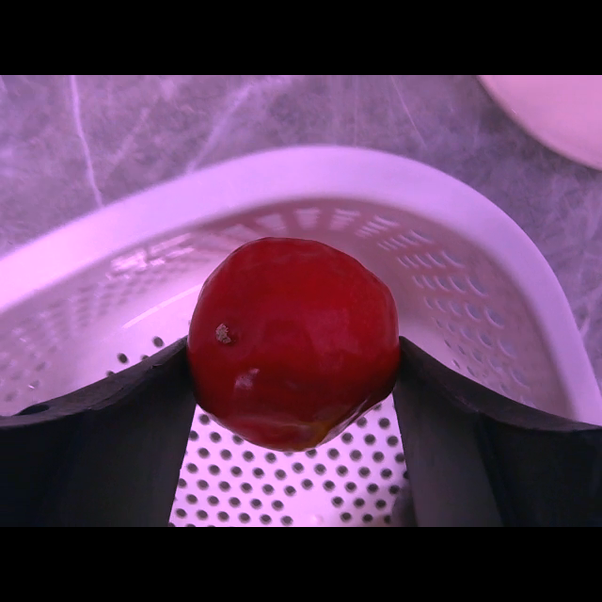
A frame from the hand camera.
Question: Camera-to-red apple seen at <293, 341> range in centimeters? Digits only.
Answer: 10.0

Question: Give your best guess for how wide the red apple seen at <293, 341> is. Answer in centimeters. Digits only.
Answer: 6.6

